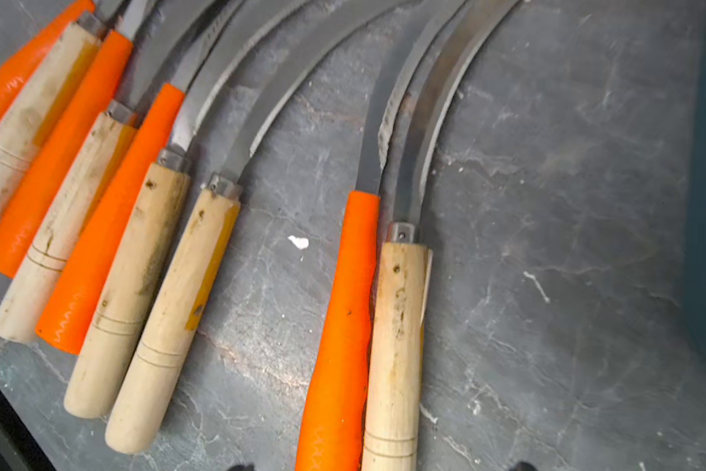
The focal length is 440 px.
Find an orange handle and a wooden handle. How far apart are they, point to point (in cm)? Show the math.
Orange handle: pixel (329, 447), depth ≈ 19.6 cm
Wooden handle: pixel (390, 445), depth ≈ 18.5 cm
Difference in the image plane ≈ 2.7 cm
Depth difference = 19.6 - 18.5 = 1.1 cm
Distance = sqrt(difference in the image plane^2 + depth difference^2) = sqrt(2.7^2 + 1.1^2) = 2.9 cm
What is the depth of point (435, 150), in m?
0.21
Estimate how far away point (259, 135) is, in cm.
22.7
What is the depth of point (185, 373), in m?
0.24
